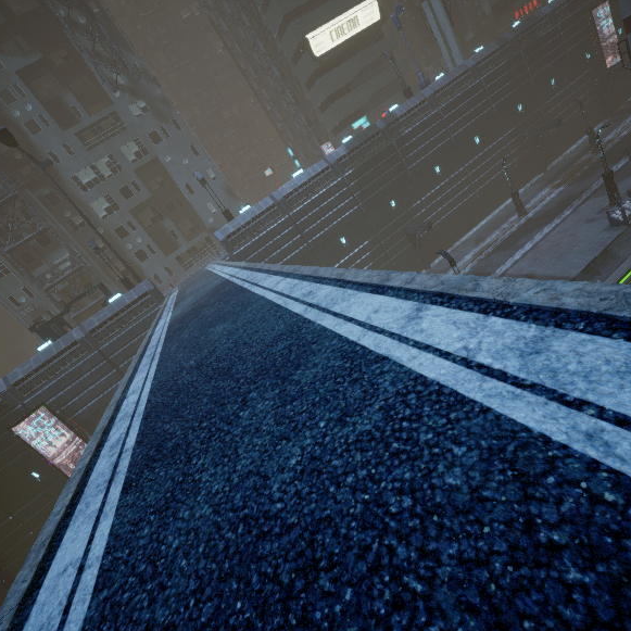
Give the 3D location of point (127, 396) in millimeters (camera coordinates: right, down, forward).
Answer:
(-3838, 1660, 7175)

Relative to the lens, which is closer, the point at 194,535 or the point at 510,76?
the point at 194,535

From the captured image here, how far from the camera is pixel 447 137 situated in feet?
109

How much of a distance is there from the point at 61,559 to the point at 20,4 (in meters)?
49.2

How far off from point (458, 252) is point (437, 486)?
35.0 m

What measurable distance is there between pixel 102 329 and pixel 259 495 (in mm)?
28266

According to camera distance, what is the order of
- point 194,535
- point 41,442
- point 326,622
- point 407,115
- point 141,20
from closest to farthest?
point 326,622 < point 194,535 < point 41,442 < point 407,115 < point 141,20

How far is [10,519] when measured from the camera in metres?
25.6

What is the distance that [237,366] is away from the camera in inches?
188

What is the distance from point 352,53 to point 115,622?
5238 centimetres

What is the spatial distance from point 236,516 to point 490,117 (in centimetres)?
4301

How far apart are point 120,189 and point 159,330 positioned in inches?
1245

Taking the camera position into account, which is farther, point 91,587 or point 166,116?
point 166,116

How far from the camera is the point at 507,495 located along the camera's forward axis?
148 centimetres

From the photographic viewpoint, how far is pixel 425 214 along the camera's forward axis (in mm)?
33676

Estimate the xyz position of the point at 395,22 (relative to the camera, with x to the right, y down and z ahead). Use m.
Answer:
(7.38, -26.91, 31.40)

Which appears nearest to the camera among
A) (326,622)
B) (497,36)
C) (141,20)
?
(326,622)

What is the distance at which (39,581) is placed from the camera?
125 inches

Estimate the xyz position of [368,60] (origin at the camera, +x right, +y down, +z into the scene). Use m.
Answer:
(6.41, -30.69, 41.23)

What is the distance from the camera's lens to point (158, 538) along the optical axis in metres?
2.65

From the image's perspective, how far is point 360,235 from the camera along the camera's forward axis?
105 ft

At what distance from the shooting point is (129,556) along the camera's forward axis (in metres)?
2.66

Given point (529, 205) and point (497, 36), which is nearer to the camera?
point (529, 205)
